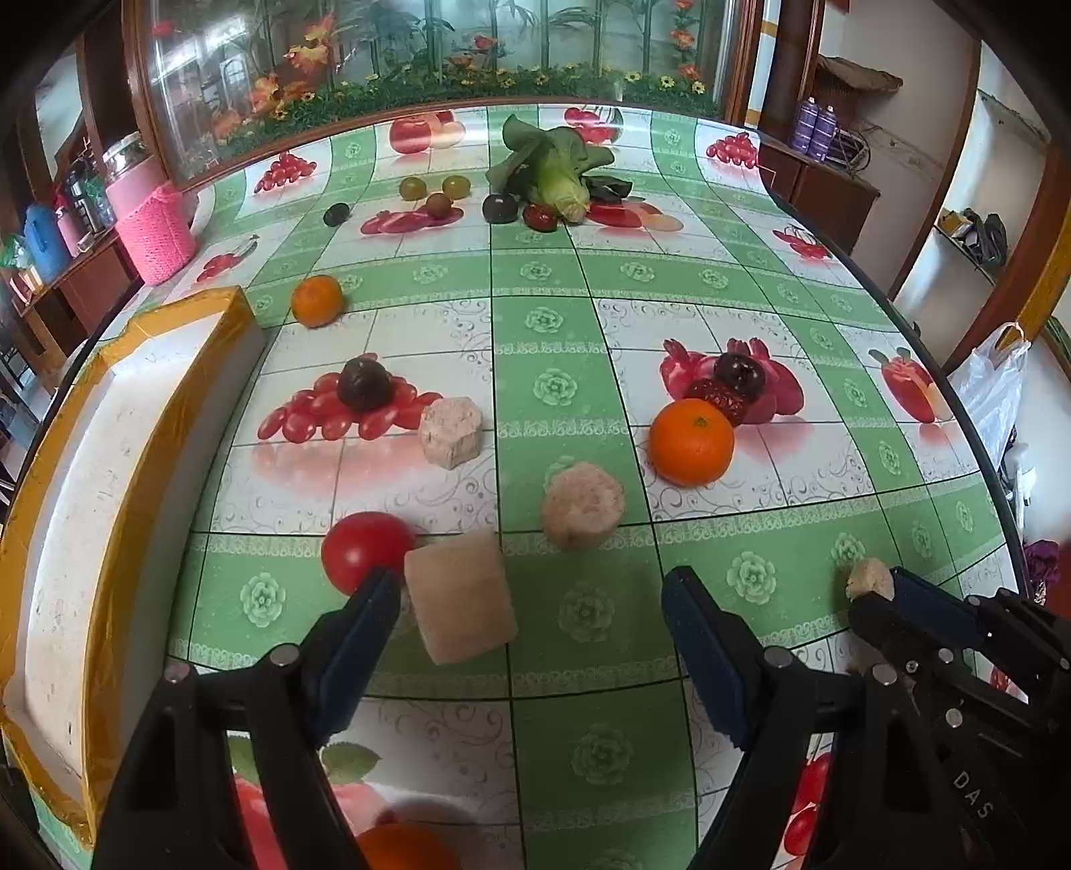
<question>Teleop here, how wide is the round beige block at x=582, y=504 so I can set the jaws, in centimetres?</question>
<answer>2.9 centimetres</answer>
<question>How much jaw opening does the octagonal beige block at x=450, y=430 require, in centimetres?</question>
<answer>2.5 centimetres</answer>
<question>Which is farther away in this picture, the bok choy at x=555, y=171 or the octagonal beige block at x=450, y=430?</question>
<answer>The bok choy</answer>
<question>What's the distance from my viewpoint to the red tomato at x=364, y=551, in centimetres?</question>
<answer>11.9 centimetres</answer>
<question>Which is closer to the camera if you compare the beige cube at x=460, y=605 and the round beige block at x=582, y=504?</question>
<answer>The beige cube</answer>
